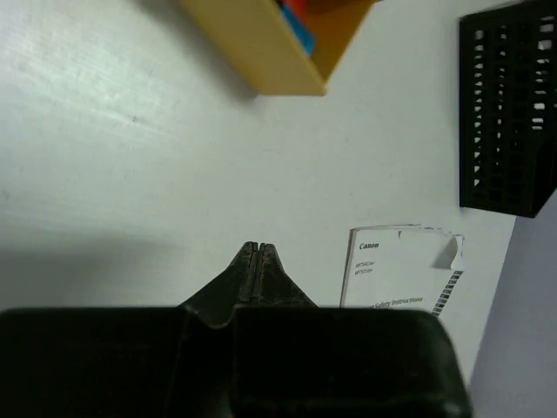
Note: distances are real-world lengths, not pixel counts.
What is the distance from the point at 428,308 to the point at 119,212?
41.0cm

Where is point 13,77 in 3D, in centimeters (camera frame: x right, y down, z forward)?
(-12.0, -6.3, 15.7)

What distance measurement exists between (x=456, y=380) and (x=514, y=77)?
1.580 feet

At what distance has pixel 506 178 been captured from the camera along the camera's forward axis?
0.448 metres

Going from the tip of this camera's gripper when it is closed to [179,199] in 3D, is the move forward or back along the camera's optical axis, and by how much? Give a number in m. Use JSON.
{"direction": "forward", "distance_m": 0.073}

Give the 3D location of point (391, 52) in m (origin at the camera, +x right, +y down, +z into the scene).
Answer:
(0.118, -0.158, 0.336)

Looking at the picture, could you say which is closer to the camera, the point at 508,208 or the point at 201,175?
the point at 201,175

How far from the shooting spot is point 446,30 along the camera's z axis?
0.397 m

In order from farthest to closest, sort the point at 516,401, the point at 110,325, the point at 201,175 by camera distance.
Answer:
the point at 516,401, the point at 201,175, the point at 110,325

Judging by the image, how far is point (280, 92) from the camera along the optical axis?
0.225m

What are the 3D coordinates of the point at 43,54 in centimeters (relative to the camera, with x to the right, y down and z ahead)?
(-11.0, -7.6, 16.3)

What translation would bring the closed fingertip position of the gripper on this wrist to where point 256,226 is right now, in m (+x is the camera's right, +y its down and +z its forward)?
(-0.007, -0.005, 0.118)

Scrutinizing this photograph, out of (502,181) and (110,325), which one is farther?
(502,181)

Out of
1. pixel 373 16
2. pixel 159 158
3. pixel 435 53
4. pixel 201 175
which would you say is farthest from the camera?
pixel 435 53

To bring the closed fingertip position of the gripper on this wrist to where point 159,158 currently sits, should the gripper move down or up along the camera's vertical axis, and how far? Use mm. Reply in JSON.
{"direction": "up", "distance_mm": 50}

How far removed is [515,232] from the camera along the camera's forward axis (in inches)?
29.59

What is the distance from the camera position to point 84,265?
0.192 metres

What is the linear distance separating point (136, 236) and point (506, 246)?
77.0 cm

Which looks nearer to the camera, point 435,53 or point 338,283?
point 338,283

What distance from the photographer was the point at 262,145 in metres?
0.256

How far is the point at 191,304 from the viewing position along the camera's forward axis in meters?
0.082

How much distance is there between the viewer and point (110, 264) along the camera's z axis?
0.661 ft

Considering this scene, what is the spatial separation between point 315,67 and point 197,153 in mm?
94

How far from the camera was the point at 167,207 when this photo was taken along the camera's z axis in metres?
0.218

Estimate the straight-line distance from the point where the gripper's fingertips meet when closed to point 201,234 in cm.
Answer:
9.8

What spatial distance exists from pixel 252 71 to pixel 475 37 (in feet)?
1.098

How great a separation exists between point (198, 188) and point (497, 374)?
32.19 inches
